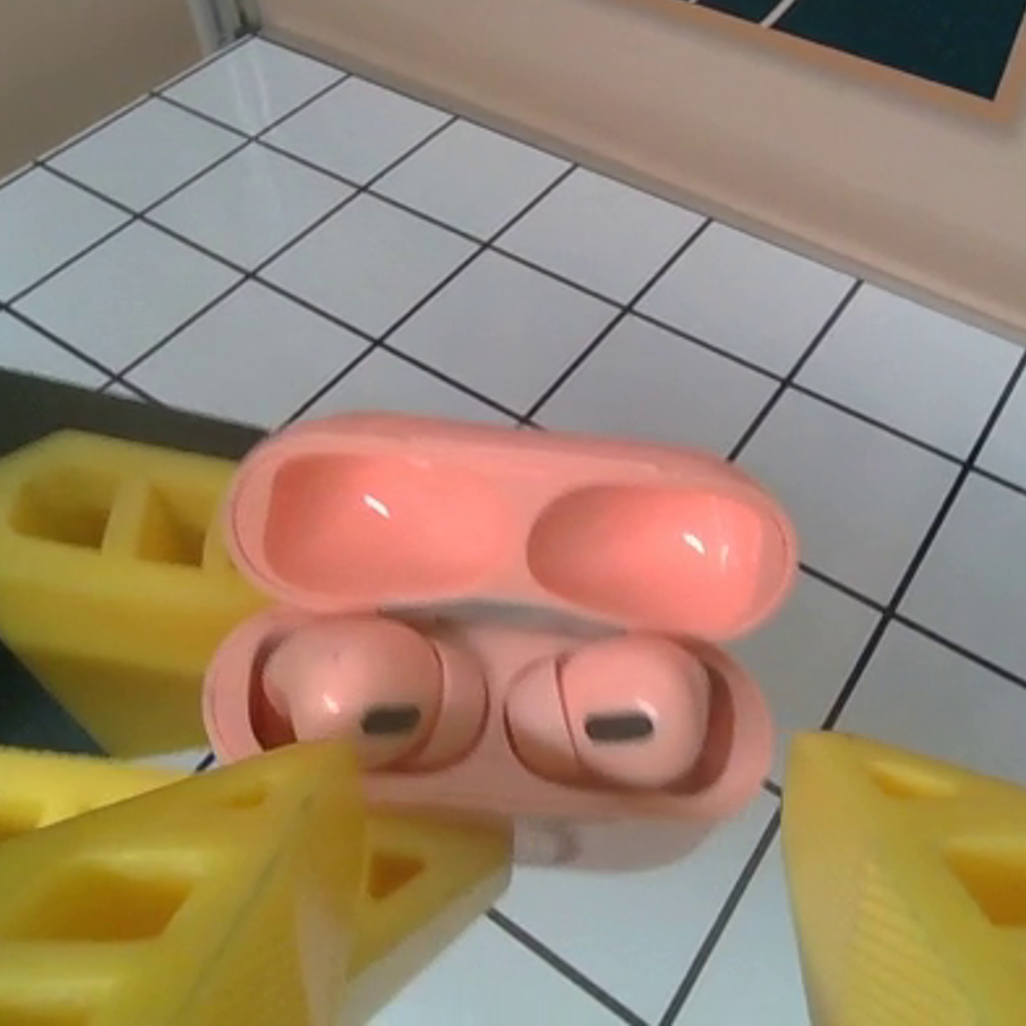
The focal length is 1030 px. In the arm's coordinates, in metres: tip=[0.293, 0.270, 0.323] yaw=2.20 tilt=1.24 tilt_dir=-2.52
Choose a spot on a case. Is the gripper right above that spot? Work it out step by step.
Case: at (502, 753)
Going straight down, the gripper lands at: (572, 841)
Offset right in the image: about -0.007 m
Offset up in the image: about 0.007 m
Image right, in the arm's axes = (cos(yaw), sin(yaw)) = (cos(2.20), sin(2.20)) = (-0.589, 0.808)
Image up, in the arm's axes = (-sin(yaw), cos(yaw)) = (-0.808, -0.589)
Move = offset right * image right + offset up * image up = -0.007 * (-0.589, 0.808) + 0.007 * (-0.808, -0.589) = (-0.002, -0.010) m
Goal = tip + move = (0.293, 0.270) + (-0.002, -0.010) = (0.291, 0.260) m
Length of the move = sqrt((-0.002)^2 + (-0.010)^2) = 0.010 m
Lined up (within 0.02 m)? 0.010 < 0.02, so yes
